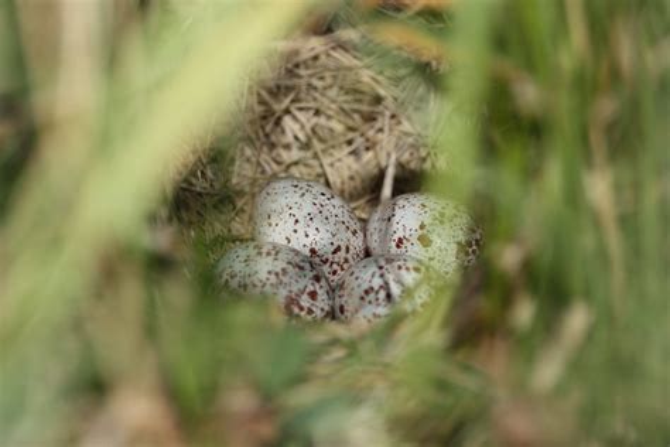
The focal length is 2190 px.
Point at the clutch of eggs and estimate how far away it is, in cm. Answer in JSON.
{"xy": [338, 249], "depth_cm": 51.8}
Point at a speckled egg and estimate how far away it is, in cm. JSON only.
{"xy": [279, 277], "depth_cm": 48.1}
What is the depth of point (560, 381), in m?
0.376
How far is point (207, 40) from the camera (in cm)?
35.9
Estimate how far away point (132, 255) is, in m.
0.364
